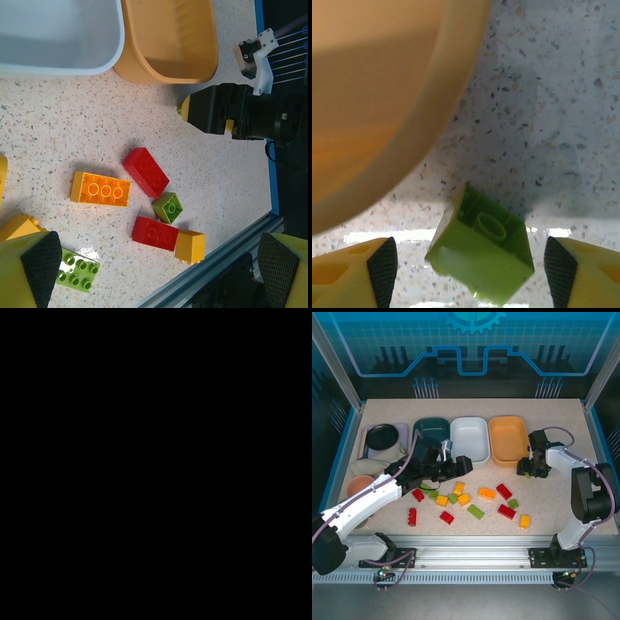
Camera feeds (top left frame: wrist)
Left or right of the claw is the orange brick at (100, 189)?
left
The orange brick at (100, 189) — how far ahead of the fingertips along the approach axis? A rough figure will do.
15 centimetres
